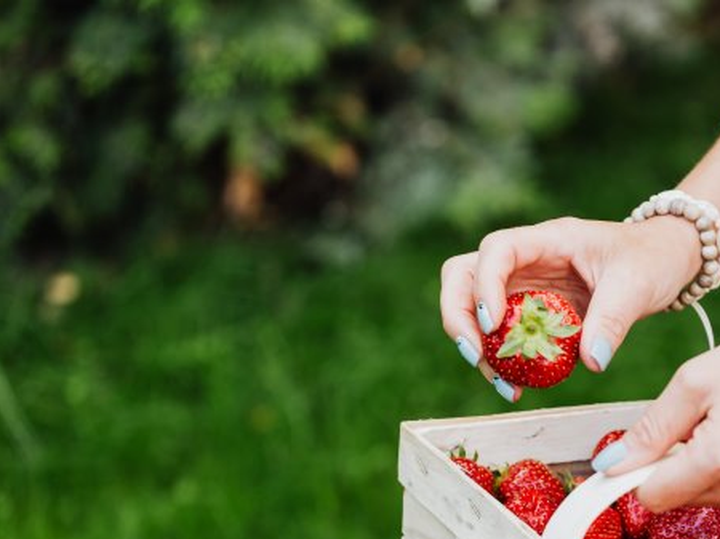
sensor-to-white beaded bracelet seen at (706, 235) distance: 1.26 m
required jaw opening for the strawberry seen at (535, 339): 0.05 m
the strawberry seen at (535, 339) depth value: 1.22 m
